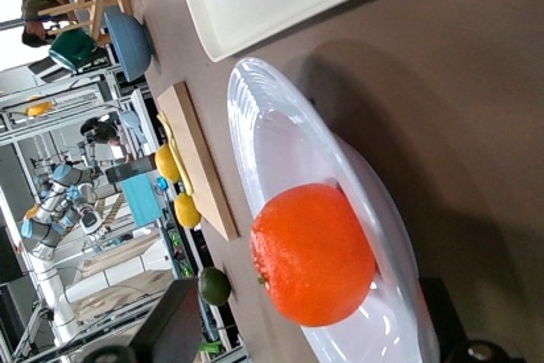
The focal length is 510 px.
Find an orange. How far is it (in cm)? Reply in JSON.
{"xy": [309, 247], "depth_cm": 23.9}
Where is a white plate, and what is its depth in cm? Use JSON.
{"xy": [380, 355], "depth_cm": 27.1}
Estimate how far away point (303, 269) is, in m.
0.240
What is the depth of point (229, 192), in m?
0.691
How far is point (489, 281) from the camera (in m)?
0.193
